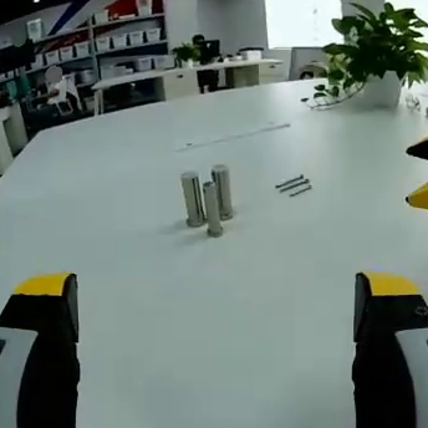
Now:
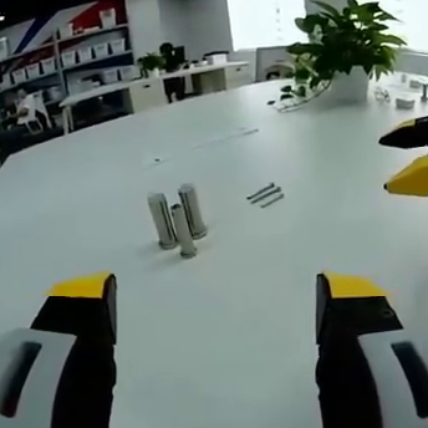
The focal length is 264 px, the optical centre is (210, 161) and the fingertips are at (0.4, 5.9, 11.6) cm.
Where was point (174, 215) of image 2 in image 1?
[206, 193]
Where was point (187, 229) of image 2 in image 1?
[217, 209]
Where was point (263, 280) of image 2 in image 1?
[287, 265]
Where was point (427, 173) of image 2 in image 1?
out of view
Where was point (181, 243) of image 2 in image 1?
[208, 221]
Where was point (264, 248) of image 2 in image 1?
[290, 234]
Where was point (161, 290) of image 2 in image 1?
[185, 266]
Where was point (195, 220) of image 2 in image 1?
[225, 202]
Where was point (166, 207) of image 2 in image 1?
[197, 184]
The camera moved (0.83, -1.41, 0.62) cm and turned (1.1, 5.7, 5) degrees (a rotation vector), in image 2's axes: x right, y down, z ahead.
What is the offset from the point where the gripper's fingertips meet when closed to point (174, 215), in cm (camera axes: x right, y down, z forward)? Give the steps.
In image 1: (206, 193)
Lens distortion: small
Corrected for the turn = (206, 193) rotated by (-1.1, -5.7, -5) degrees = (183, 200)
Shift in y = 200 - 215 = -15 px
Pixels from centre = 200 - 161 = 39 px
Depth = (focal length * move down - pixels from centre * move ahead) / shift = (264 * (-1.41) - 39 * 0.62) / (-15) = (-372.24 - 24.18) / (-15) = -396.42 / (-15) = 26.4 cm
Right of the camera = (x - centre x) * depth / focal length = (174 - 210) * 26.4 / 264 = -3.6 cm
Down from the camera = (y - centre y) * depth / focal length = (215 - 161) * 26.4 / 264 = 5.4 cm
From the fingertips = (right, down, depth) - fingertips = (-3.6, 5.4, 26.4) - (0.4, 5.9, 11.6) = (-4.0, -0.5, 14.8) cm
If I closed now, would that point be between the fingertips? no
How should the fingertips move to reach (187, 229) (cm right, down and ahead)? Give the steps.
In image 1: (217, 209)
Lens distortion: too large to triangulate
Depth: about 27.2 cm
Right of the camera: about -2.4 cm
Down from the camera: about 7.2 cm
From the fingertips = (right, down, depth) - fingertips = (-2.4, 7.2, 27.2) - (0.4, 5.9, 11.6) = (-2.8, 1.3, 15.6) cm
If I closed now, would that point be between the fingertips? no
